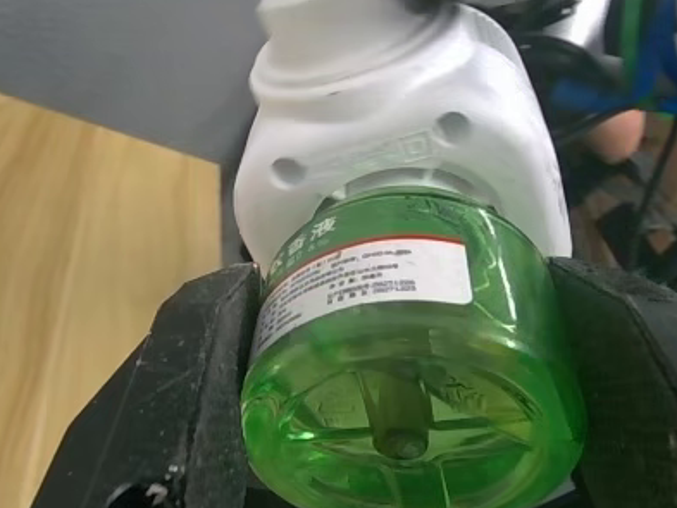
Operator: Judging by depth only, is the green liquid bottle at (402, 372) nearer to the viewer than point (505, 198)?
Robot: Yep.
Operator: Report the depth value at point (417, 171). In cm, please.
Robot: 10.5 centimeters.
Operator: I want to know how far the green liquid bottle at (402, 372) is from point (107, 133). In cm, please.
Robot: 51.7 centimeters.
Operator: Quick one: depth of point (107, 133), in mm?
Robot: 547 millimeters.
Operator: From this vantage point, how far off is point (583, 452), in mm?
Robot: 84 millimeters.
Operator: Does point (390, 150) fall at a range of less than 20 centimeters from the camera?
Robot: Yep.
